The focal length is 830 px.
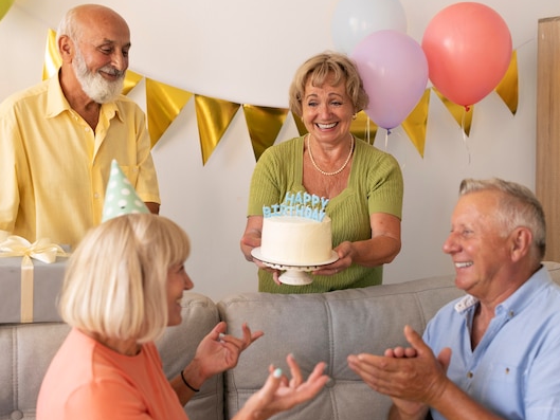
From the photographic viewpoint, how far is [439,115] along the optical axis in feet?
12.0

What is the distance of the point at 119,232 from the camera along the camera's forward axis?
1.44m

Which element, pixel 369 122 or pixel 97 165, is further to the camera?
pixel 369 122

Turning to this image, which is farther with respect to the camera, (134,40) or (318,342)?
(134,40)

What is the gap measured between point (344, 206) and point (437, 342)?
623 mm

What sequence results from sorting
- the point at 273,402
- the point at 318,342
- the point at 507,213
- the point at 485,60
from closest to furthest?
1. the point at 273,402
2. the point at 507,213
3. the point at 318,342
4. the point at 485,60

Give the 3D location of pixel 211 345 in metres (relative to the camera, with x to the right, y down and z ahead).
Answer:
(-0.16, 0.31, 1.90)

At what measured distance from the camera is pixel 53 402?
142cm

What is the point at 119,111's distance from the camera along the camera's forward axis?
101 inches

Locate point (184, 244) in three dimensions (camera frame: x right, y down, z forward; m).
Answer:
(-0.17, 0.06, 1.52)

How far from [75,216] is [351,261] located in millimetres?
826

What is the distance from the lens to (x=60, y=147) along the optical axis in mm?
2449

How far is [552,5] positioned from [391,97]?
1.36 m

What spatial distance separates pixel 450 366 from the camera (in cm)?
200

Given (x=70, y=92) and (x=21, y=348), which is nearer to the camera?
(x=21, y=348)

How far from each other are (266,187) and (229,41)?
915mm

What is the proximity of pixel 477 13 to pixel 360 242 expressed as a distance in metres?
1.12

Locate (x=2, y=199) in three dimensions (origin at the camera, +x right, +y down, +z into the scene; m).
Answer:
(-0.79, -0.03, 2.37)

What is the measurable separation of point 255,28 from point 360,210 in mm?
1080

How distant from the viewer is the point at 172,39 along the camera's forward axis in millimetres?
3185

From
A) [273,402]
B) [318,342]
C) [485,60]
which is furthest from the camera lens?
[485,60]

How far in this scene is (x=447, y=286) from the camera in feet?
8.24

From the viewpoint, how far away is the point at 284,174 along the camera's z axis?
8.61ft
